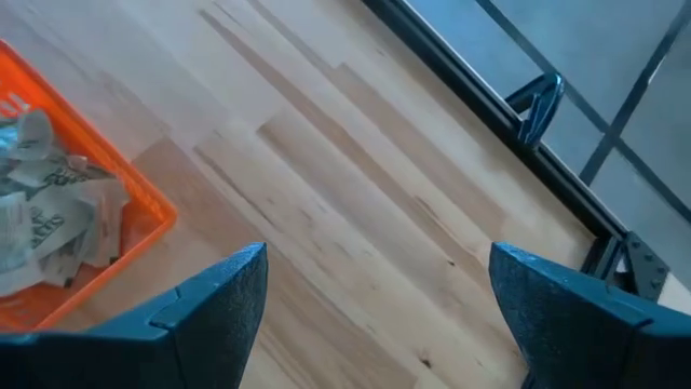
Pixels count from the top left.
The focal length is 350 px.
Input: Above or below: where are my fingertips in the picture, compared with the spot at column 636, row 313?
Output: Above
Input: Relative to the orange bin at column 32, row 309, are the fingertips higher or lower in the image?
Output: Higher
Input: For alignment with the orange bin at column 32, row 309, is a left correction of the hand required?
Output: Yep
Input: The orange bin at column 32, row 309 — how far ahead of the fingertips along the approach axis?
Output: 8.8cm
